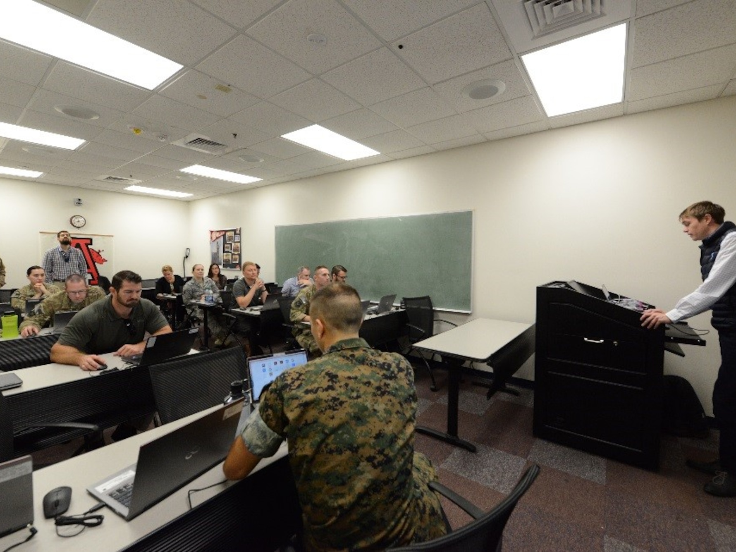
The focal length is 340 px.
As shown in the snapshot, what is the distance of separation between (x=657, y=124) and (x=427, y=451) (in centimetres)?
355

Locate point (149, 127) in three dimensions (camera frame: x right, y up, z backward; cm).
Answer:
(-231, 157, -357)

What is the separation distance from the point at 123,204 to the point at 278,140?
537 cm

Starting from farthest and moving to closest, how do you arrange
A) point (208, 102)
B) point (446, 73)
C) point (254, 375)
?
point (208, 102), point (446, 73), point (254, 375)

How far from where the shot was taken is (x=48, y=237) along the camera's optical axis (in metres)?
6.38

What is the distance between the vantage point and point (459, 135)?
3823mm

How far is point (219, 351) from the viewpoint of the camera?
5.99 feet

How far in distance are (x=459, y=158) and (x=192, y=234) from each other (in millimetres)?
6640

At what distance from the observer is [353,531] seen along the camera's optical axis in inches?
39.0

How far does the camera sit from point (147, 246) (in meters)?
7.64

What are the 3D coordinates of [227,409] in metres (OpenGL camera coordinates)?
(-0.46, -0.44, -1.11)

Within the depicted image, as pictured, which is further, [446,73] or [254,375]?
[446,73]

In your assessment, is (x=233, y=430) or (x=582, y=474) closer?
(x=233, y=430)

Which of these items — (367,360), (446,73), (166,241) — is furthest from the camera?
(166,241)

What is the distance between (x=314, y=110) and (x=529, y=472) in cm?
321

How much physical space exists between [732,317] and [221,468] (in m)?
2.91

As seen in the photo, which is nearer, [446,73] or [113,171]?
[446,73]

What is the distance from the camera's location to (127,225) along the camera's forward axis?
734 cm

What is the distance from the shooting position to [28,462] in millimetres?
823

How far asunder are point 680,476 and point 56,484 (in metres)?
3.44

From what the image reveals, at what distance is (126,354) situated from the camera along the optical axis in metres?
2.28

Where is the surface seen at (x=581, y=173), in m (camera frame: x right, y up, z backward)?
(2.19, 1.06, -3.53)

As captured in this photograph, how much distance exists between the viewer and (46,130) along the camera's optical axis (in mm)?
3696
